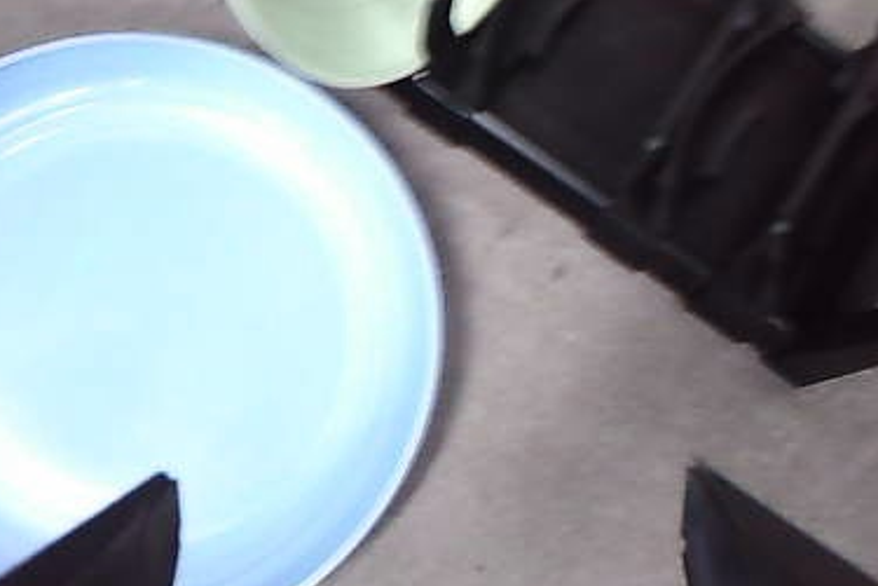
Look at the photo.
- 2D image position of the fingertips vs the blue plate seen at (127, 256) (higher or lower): lower
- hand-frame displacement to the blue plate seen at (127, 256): 10 cm to the left; 6 cm down; 24 cm forward
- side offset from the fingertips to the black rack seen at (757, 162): 12 cm to the right
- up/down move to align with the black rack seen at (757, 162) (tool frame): 4 cm down
